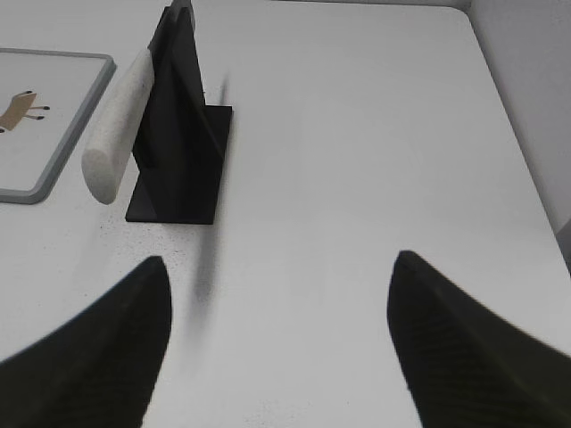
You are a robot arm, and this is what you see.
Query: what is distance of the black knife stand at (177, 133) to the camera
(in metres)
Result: 0.371
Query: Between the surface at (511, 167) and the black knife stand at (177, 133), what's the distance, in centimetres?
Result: 32.5
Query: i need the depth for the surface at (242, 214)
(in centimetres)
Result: 40.2
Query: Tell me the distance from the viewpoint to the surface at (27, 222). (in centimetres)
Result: 39.4
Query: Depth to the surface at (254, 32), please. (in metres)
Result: 0.581
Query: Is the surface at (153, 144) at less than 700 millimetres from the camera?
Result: Yes.
